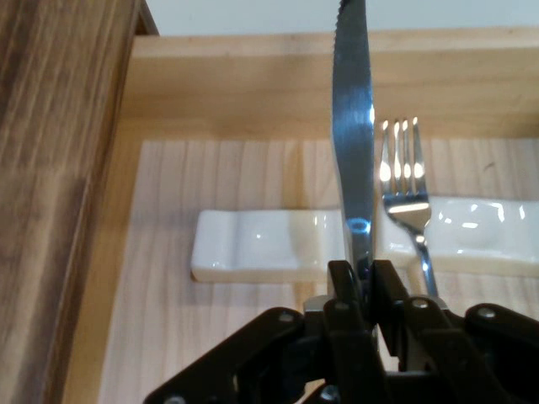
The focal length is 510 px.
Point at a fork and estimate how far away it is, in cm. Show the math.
Position in the image: (405, 197)
Edges: (386, 212), (430, 206)
Size in pixels = √((430 - 386)² + (212 - 206)²) = 44 px
True size ≈ 2.6 cm
Depth = focal length · true size / size in pixels = 510 · 2.6 / 44 = 30.1 cm
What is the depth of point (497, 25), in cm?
41.5
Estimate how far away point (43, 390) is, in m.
0.191
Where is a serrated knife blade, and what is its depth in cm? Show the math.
Position in the image: (349, 100)
Edges: (332, 139), (373, 139)
Size in pixels = 373 - 332 = 41 px
True size ≈ 1.4 cm
Depth = focal length · true size / size in pixels = 510 · 1.4 / 41 = 17.4 cm
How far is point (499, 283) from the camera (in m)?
0.310
